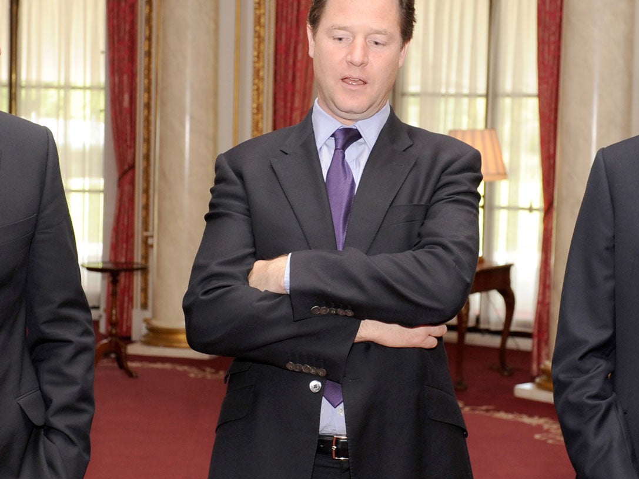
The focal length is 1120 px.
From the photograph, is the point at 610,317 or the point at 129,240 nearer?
the point at 610,317

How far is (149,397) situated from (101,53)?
15.1 feet

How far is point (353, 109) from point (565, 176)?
4.94 meters

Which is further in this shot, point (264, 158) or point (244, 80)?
point (244, 80)

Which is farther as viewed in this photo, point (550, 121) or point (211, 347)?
point (550, 121)

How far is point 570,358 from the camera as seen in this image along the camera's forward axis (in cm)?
197

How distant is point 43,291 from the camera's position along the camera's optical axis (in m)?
2.06

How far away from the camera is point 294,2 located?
31.2 ft

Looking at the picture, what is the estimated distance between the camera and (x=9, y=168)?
2.04 meters

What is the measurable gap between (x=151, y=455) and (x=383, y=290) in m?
4.18

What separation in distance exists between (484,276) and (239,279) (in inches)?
242

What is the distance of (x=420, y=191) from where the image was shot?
2220mm

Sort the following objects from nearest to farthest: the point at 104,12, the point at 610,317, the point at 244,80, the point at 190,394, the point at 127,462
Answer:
the point at 610,317, the point at 127,462, the point at 190,394, the point at 244,80, the point at 104,12

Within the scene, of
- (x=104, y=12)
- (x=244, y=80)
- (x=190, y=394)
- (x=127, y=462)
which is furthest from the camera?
(x=104, y=12)

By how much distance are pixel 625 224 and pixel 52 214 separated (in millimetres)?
1042

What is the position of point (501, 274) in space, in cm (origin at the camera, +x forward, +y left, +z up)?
(839, -136, -26)

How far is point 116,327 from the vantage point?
848cm

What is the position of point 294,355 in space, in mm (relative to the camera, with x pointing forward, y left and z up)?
(2073, 46, -215)

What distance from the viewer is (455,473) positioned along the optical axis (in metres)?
2.13

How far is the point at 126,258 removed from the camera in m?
10.4

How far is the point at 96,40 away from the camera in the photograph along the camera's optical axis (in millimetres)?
10935

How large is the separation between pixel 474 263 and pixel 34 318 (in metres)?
0.85

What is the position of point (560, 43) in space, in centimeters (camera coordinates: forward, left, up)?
(909, -194, 158)
